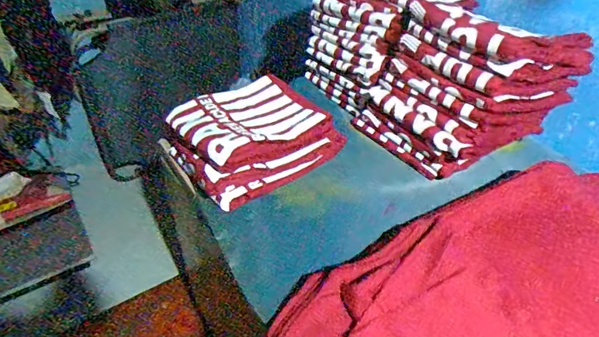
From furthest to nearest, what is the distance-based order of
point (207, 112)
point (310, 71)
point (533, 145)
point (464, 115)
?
point (310, 71)
point (533, 145)
point (207, 112)
point (464, 115)

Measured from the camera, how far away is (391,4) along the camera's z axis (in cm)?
74.7

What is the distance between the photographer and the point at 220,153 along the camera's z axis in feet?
2.048

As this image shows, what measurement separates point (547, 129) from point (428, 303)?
1.635 feet

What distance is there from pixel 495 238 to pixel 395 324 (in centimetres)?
19.7

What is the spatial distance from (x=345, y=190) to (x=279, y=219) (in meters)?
0.127

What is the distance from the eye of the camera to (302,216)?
2.339 ft

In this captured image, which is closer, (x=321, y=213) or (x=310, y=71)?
(x=321, y=213)

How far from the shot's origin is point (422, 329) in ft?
1.586

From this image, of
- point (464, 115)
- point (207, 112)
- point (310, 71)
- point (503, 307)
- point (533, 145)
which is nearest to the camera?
point (503, 307)

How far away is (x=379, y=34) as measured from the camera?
30.03 inches

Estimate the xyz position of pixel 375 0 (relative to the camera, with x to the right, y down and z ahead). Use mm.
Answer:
(140, -311, 768)

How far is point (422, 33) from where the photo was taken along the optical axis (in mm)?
704

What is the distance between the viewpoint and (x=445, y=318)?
0.495m

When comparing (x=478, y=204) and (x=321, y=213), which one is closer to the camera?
(x=478, y=204)

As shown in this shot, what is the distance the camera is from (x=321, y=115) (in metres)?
0.723

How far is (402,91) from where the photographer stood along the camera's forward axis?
29.80 inches

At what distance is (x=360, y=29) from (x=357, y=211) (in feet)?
1.148

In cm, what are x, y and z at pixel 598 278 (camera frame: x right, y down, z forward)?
(37.8, 13.9, 52.8)

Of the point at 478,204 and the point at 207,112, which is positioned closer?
the point at 478,204

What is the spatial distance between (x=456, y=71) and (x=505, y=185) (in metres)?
0.193

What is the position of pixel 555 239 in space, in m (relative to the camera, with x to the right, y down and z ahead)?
(0.349, 0.097, 0.569)
